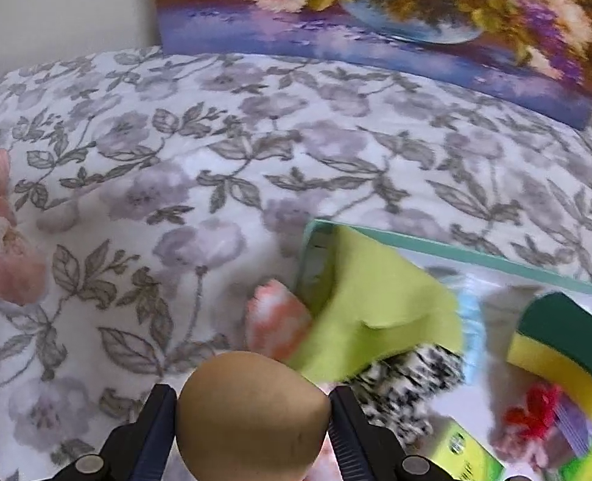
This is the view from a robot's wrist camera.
### Where in the image do you see a green cloth, and how far from the camera (in m)?
x=374, y=304, 0.194 m

### At which pixel can you see a tan egg-shaped sponge, and how far away, in m?
x=254, y=428, 0.096 m

### Distance of the teal box at x=473, y=255 from the lens?
about 0.246 m

